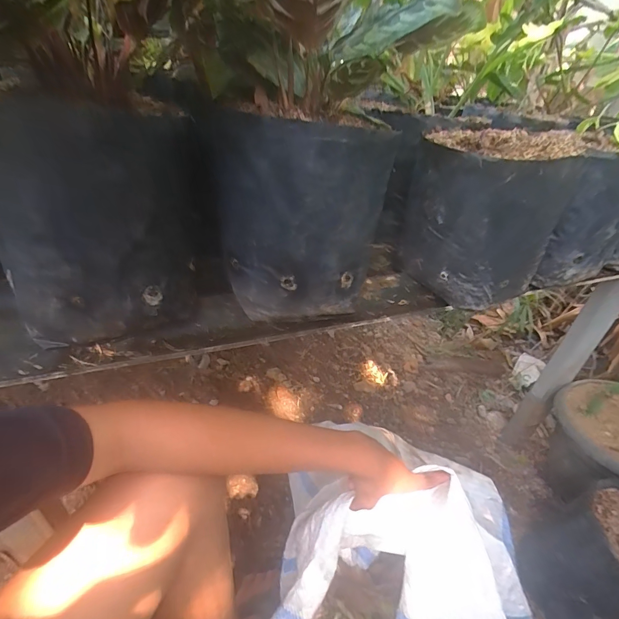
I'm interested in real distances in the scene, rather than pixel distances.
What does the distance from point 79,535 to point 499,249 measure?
0.446m

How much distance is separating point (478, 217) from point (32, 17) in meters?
0.354

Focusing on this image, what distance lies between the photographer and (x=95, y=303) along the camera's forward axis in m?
0.273

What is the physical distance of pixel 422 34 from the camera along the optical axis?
11.11 inches

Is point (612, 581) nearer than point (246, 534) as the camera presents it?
Yes

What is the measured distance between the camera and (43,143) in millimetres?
207

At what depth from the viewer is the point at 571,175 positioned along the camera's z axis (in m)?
0.335

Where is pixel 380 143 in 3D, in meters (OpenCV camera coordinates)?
(0.058, -0.135, 0.289)

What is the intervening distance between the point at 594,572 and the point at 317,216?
704mm

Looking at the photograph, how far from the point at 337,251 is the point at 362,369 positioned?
830mm

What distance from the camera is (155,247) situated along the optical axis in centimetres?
27.2

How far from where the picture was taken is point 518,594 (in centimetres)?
54.0

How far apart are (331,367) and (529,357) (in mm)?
683

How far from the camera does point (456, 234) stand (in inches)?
14.21

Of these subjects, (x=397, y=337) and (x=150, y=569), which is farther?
(x=397, y=337)

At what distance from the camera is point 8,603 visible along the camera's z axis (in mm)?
255

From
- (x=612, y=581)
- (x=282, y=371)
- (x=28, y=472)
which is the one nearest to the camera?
(x=28, y=472)

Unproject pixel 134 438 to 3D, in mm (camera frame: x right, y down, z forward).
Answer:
(-134, 99, 273)

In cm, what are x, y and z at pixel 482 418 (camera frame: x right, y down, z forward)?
(48.8, 30.9, 100.2)

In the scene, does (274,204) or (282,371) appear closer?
(274,204)

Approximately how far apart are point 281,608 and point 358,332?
0.887 metres

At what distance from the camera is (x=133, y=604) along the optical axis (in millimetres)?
271

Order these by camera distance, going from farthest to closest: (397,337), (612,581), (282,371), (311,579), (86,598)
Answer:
(397,337)
(282,371)
(612,581)
(311,579)
(86,598)
